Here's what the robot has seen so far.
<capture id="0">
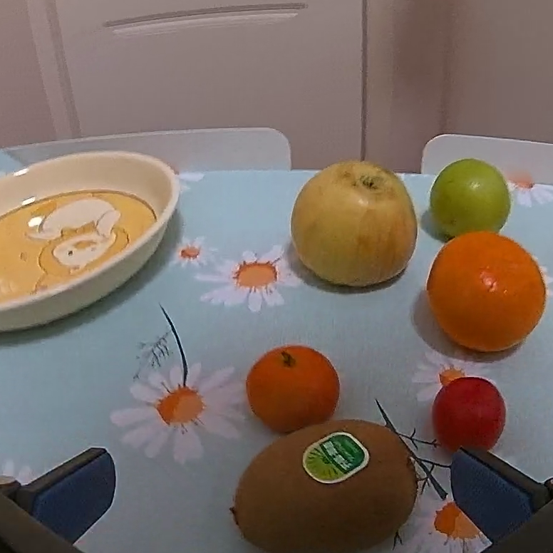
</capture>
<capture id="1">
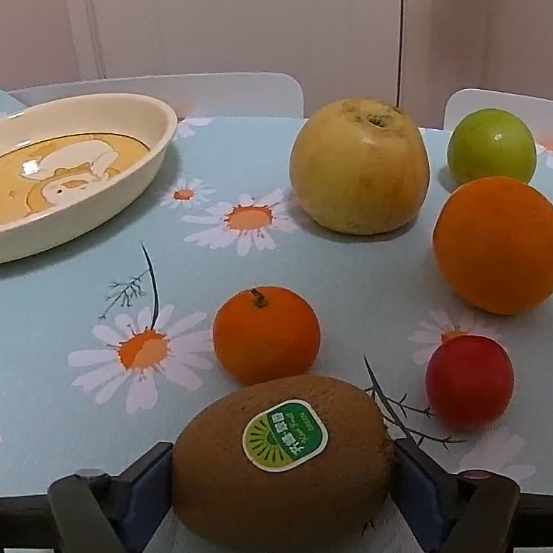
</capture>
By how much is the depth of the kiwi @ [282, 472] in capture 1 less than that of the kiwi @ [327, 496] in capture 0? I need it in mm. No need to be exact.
40 mm
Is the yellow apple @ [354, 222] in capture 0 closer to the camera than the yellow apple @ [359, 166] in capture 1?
no
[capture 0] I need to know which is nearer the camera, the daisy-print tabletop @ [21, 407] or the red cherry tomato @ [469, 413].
the red cherry tomato
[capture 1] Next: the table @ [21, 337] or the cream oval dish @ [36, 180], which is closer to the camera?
the table
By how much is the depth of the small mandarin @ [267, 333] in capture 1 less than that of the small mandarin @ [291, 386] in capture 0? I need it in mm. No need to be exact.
31 mm
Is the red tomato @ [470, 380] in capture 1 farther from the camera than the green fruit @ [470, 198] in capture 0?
no
